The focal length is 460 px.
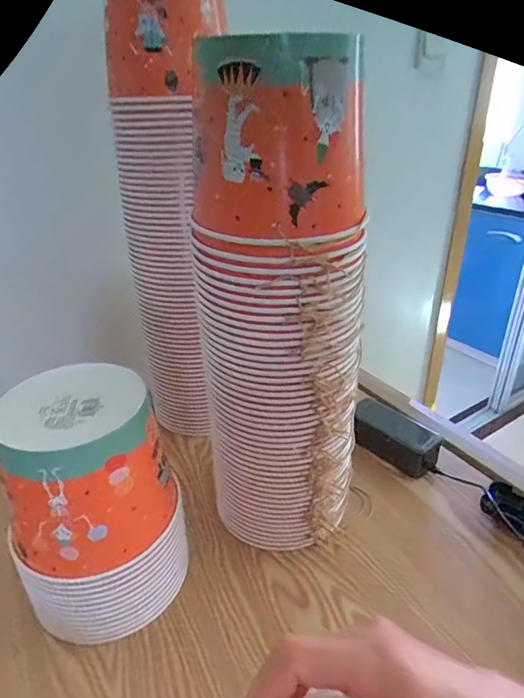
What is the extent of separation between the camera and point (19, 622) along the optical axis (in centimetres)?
44.9

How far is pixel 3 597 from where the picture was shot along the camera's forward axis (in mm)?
469

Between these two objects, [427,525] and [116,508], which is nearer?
[116,508]

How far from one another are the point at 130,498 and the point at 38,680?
191 millimetres

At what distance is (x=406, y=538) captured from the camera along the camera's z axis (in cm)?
53.6

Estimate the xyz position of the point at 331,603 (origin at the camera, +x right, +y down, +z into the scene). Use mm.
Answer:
(71, 262, 469)

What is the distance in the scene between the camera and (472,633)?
1.441 ft

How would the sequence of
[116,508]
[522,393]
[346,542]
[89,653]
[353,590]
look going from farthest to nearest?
[522,393] > [346,542] > [353,590] > [89,653] > [116,508]

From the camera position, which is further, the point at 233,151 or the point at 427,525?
the point at 427,525

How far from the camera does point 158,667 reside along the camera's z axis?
0.419m

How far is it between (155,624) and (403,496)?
33.0cm

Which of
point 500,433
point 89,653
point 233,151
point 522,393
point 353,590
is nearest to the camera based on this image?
point 233,151

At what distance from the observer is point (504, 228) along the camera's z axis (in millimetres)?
1859

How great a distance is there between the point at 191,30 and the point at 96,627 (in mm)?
628

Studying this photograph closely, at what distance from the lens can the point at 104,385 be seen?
0.430m

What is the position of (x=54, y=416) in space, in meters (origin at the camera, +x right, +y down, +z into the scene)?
(-0.181, 0.059, 0.399)

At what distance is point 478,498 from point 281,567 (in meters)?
0.261

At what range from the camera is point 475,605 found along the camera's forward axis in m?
0.459

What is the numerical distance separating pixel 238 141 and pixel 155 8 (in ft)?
0.932

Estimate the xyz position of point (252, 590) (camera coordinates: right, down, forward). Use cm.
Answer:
(-1.0, 25.6, 48.3)

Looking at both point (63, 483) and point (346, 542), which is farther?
point (346, 542)

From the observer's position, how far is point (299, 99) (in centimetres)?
31.5
